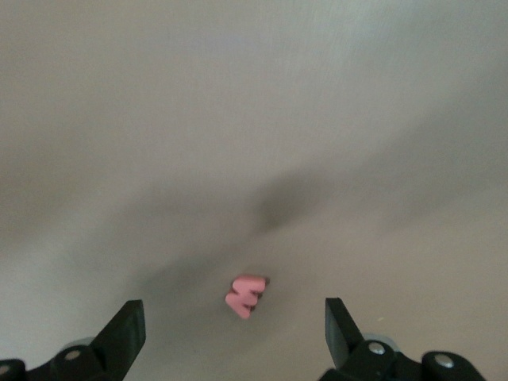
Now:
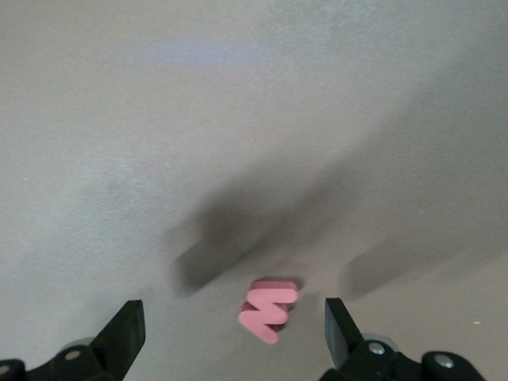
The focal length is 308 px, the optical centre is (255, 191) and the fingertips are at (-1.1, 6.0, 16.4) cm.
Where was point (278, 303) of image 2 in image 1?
[253, 291]
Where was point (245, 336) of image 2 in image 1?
[228, 312]
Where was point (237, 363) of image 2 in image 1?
[220, 331]
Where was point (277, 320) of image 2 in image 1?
[251, 302]
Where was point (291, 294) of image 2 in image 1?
[262, 285]
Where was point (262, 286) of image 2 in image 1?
[243, 278]
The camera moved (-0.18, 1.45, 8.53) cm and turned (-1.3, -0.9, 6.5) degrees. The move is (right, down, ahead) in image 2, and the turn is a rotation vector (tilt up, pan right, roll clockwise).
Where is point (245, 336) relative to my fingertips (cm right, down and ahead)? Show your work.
Match in image 1: (228, 312)
Lens distortion: small
With the camera's turn undone = (228, 312) rotated by (1.3, 0.9, -6.5) degrees = (246, 306)
Shift in y = 306 − 336 = -30 px
Pixels from centre = 306 − 191 = 115 px
Depth = (focal length × move down − pixels from centre × move ahead) / shift = (308 × 1.45 − 115 × 8.53) / (-30) = (446.6 − 980.95) / (-30) = -534.35 / (-30) = 17.8 cm
Right of the camera = (x − centre x) × depth / focal length = (245 − 255) × 17.8 / 308 = -0.6 cm
Down from the camera = (y − centre y) × depth / focal length = (336 − 191) × 17.8 / 308 = 8.4 cm
Offset = (right, down, depth) − fingertips = (-0.6, 8.4, 17.8) − (-1.1, 6.0, 16.4) = (0.5, 2.4, 1.4) cm
Is that point where the fingertips would close? no
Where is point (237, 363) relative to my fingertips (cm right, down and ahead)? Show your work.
Match in image 1: (220, 331)
Lens distortion: small
With the camera's turn undone = (220, 331) rotated by (1.3, 0.9, -6.5) degrees = (241, 325)
Shift in y = 325 − 363 = -38 px
Pixels from centre = 325 − 191 = 134 px
Depth = (focal length × move down − pixels from centre × move ahead) / shift = (308 × 1.45 − 134 × 8.53) / (-38) = (446.6 − 1143.02) / (-38) = -696.42 / (-38) = 18.3 cm
Right of the camera = (x − centre x) × depth / focal length = (237 − 255) × 18.3 / 308 = -1.1 cm
Down from the camera = (y − centre y) × depth / focal length = (363 − 191) × 18.3 / 308 = 10.2 cm
Offset = (right, down, depth) − fingertips = (-1.1, 10.2, 18.3) − (-1.1, 6.0, 16.4) = (0.0, 4.2, 1.9) cm
Is that point where the fingertips would close? no
